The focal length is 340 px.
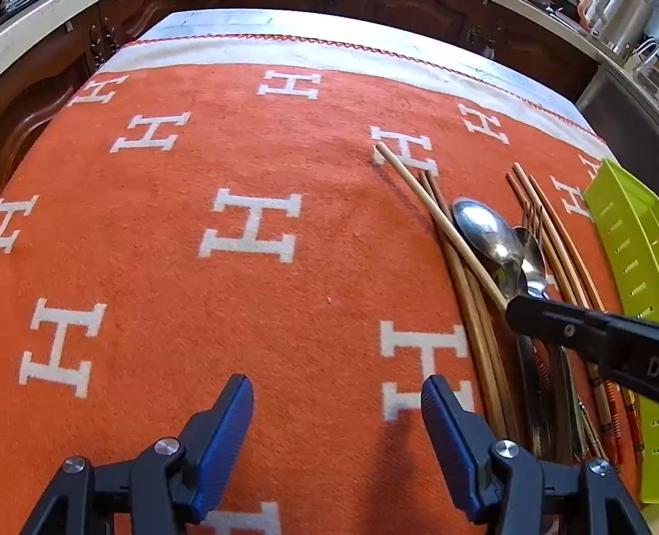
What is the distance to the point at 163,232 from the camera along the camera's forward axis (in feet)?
0.51

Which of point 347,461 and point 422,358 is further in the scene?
point 422,358

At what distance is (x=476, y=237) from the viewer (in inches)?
6.95

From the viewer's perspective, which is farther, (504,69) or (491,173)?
(504,69)

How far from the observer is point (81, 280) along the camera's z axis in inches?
5.31

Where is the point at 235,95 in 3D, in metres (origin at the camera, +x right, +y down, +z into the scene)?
(-0.071, -0.132, 0.226)

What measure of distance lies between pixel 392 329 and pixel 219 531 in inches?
4.55

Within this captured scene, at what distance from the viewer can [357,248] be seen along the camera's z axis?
0.559ft

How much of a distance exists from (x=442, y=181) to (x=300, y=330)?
139mm

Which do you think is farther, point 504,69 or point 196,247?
point 504,69

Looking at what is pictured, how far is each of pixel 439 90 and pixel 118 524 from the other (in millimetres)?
393

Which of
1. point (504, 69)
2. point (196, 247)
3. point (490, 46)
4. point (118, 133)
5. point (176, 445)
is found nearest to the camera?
point (176, 445)

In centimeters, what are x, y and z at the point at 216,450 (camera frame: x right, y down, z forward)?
(-3.0, 4.7, 7.6)

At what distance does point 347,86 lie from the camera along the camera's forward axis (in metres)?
0.26

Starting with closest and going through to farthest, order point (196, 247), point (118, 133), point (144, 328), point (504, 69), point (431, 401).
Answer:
point (431, 401), point (144, 328), point (196, 247), point (118, 133), point (504, 69)

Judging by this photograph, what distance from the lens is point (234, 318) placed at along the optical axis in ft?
0.46

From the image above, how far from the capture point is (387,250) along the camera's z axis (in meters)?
0.17

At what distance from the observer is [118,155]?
179mm

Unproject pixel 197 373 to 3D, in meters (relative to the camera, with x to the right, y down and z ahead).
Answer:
(-0.054, 0.042, 0.125)

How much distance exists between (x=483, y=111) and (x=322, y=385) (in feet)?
0.98

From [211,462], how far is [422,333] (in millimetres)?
111

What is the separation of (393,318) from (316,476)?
7.8cm

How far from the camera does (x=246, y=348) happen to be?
13.5 centimetres
